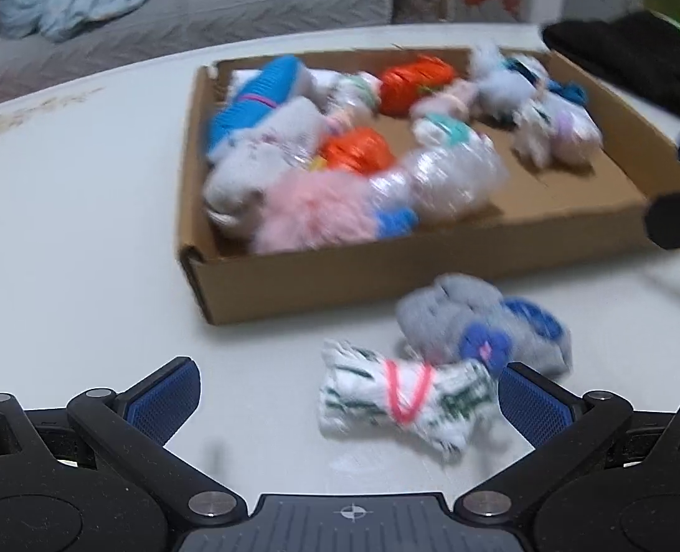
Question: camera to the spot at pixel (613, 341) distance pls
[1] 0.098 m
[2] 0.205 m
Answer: [2]

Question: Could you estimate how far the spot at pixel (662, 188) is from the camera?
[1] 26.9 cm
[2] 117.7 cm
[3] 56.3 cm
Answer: [1]

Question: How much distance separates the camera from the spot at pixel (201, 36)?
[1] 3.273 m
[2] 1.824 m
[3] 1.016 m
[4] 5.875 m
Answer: [3]

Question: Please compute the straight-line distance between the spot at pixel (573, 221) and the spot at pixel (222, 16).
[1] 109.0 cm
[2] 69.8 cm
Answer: [1]

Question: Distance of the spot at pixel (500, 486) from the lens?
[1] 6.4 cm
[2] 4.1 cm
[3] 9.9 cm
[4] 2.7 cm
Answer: [1]

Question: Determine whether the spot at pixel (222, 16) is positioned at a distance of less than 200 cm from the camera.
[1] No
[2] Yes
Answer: [2]

